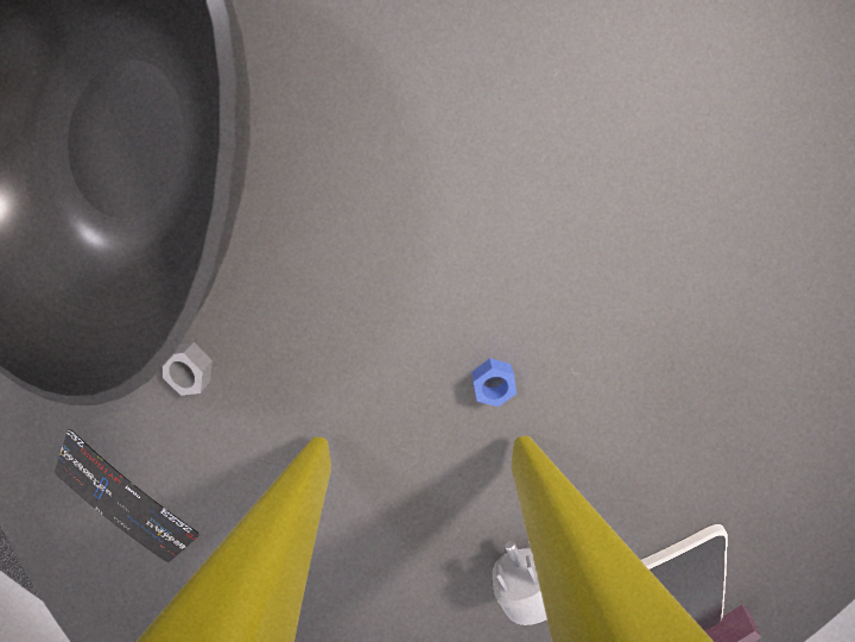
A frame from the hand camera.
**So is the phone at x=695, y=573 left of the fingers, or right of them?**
right

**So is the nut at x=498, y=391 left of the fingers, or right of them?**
right

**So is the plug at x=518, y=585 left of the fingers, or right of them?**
right

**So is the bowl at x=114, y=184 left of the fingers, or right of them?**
left

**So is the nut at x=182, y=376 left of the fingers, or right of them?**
left

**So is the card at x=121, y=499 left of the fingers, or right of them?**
left

